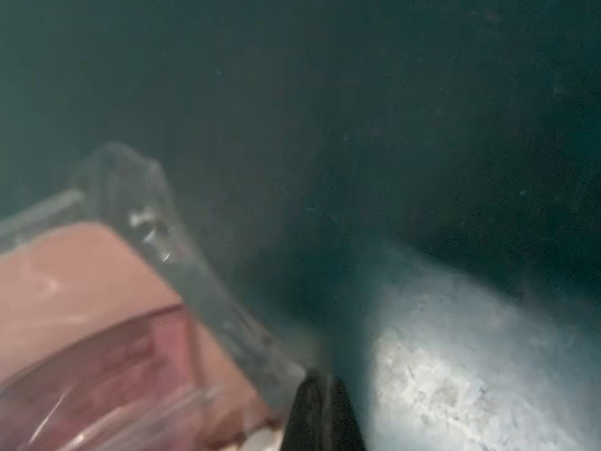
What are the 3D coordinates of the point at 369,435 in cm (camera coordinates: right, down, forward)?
(2.5, 6.9, 15.5)

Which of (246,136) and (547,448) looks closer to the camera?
(547,448)

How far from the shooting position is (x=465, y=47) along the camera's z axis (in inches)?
4.59

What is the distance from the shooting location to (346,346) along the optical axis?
15.3 cm

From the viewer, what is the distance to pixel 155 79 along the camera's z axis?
0.573ft

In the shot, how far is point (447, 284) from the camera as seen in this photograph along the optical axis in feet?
0.433

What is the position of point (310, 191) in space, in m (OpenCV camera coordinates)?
(0.004, -0.012, 0.149)

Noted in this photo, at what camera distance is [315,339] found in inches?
6.25

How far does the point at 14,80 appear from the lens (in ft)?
0.739

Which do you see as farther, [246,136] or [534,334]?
[246,136]

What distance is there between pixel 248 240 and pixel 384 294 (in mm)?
57

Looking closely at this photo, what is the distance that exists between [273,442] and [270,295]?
4.7 cm

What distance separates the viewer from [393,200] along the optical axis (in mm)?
135

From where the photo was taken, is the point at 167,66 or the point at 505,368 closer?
the point at 505,368

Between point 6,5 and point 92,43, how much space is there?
0.252ft

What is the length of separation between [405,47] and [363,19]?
17 mm

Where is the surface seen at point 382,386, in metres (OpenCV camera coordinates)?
(0.029, 0.051, 0.149)

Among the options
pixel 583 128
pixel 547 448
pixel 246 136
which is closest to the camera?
pixel 583 128

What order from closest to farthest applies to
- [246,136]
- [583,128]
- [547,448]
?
[583,128]
[547,448]
[246,136]

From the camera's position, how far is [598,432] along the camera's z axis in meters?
0.120

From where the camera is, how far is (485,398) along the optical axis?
133 millimetres

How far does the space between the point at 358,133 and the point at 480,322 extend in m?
0.067

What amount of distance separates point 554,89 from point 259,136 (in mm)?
97
